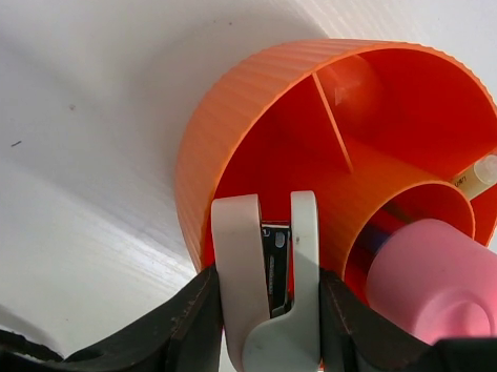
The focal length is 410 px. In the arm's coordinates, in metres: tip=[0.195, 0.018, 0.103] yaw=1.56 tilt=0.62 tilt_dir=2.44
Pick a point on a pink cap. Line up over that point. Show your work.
Pink cap: at (437, 284)
Spot straight below the gripper: (272, 275)
Error right in the image ≈ 0.042 m
Error up in the image ≈ 0.006 m (measured in the arm's xy plane; from this camera angle, the point appears below the landing spot)
Image right, in the arm's axes = (cos(yaw), sin(yaw)) = (cos(1.56), sin(1.56)) = (0.011, 1.000)
Image up, in the arm's axes = (-sin(yaw), cos(yaw)) = (-1.000, 0.011)
Move = error right · image right + error up · image up = 0.042 · (0.011, 1.000) + 0.006 · (-1.000, 0.011) = (-0.006, 0.042) m
New position = tip + move = (0.195, 0.018) + (-0.006, 0.042) = (0.189, 0.060) m
Length of the move = √((-0.006)² + 0.042²) = 0.042 m
Lined up before the move (within 0.02 m)? 0.042 ≥ 0.02, so no
